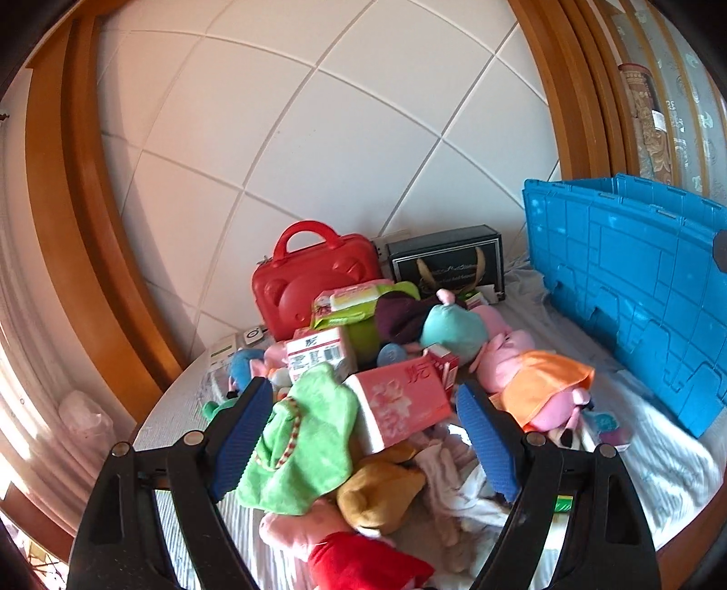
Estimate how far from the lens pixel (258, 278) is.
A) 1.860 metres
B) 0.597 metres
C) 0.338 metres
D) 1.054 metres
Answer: B)
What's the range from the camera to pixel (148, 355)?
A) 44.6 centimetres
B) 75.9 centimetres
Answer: B)
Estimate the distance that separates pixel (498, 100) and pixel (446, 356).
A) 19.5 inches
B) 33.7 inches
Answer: B)
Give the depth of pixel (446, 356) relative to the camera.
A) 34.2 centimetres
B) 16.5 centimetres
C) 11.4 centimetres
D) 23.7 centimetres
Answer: A)
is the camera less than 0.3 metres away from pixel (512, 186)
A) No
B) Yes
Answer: A)
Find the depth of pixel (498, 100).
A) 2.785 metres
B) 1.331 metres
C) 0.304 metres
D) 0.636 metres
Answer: D)
